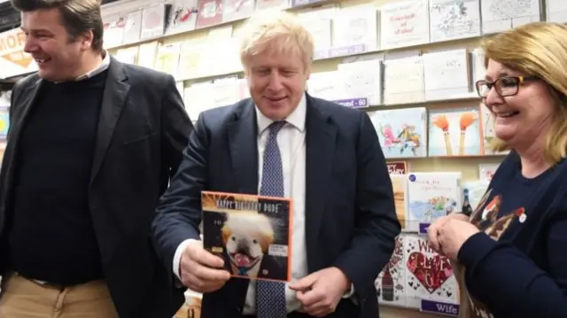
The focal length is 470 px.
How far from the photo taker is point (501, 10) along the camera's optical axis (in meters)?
2.00

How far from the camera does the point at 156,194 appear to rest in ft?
5.49

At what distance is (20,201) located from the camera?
5.29 feet

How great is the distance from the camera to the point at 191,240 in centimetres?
121

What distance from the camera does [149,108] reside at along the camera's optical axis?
1.69 metres

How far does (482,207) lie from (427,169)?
931mm

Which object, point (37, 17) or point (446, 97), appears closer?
point (37, 17)

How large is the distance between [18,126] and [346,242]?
121cm

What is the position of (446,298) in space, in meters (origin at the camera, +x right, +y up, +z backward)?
(0.73, -0.62, -2.12)

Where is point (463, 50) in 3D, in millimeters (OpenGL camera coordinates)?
(794, 476, -2084)

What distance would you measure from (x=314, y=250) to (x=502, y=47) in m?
0.68

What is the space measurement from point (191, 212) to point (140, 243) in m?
0.40

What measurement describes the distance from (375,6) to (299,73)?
124 centimetres

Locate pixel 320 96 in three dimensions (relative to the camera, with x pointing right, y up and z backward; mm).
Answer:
(192, 329, -2475)

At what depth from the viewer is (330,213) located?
124cm

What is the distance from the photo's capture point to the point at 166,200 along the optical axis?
53.8 inches

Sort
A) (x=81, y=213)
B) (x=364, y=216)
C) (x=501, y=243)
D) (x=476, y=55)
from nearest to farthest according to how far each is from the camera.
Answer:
(x=501, y=243) < (x=364, y=216) < (x=81, y=213) < (x=476, y=55)

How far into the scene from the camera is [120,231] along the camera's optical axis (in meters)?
1.56

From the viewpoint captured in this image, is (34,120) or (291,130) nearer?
(291,130)

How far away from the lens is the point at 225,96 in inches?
110

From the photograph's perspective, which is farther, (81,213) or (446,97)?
(446,97)

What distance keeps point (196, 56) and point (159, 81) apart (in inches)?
49.2

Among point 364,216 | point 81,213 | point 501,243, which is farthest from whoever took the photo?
point 81,213
